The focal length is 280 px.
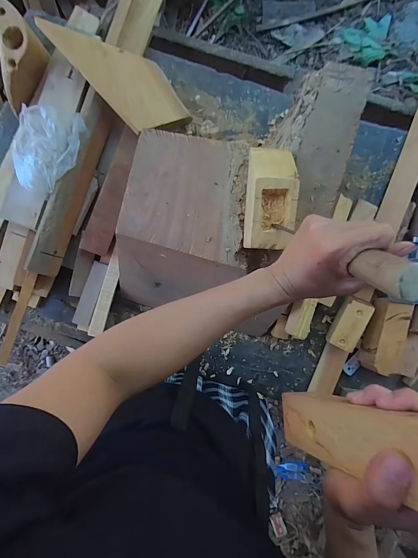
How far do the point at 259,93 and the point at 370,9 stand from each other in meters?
0.98

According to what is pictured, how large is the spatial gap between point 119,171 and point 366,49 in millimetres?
1147

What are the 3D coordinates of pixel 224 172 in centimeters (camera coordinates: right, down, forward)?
(2.4, -16.5, 43.9)

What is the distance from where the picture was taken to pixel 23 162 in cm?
47.6

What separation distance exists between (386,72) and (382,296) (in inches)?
39.94

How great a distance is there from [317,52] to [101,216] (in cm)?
113.4

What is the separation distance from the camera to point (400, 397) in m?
0.21

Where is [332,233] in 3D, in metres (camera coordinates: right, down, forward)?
(0.107, -0.039, 0.246)

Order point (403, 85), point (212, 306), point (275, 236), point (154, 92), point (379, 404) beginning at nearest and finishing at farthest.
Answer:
point (379, 404) < point (212, 306) < point (275, 236) < point (154, 92) < point (403, 85)

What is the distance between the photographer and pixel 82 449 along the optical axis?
0.696 ft

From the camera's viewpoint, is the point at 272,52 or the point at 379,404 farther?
the point at 272,52

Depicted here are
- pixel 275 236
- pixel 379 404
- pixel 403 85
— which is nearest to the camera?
pixel 379 404

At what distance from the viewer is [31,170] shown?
18.87 inches

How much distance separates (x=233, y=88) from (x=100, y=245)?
417mm

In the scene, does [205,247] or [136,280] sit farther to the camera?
[136,280]

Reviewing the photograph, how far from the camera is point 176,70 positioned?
574mm

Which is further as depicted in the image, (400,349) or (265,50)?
(265,50)

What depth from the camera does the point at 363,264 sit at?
9.13 inches

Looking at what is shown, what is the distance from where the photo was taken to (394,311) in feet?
1.85

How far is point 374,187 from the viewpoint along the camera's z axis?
0.60 metres

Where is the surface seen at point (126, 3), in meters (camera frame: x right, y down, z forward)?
(-0.155, -0.514, 0.525)

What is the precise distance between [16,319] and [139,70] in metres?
0.52

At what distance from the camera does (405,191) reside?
0.58 meters
